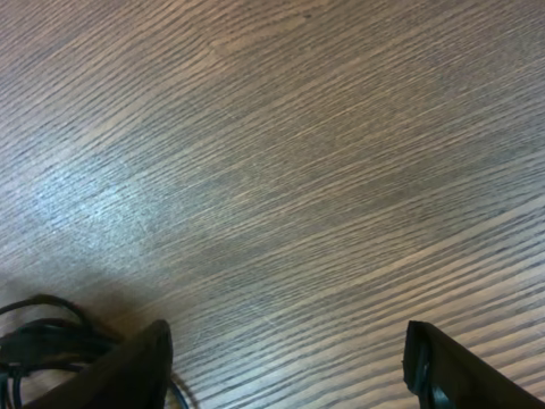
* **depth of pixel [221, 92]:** 0.18 m
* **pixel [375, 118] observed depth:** 0.17 m
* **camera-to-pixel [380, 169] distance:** 0.17 m
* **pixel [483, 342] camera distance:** 0.18 m
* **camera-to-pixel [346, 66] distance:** 0.16 m
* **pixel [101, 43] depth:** 0.18 m
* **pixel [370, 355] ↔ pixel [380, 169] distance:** 0.10 m
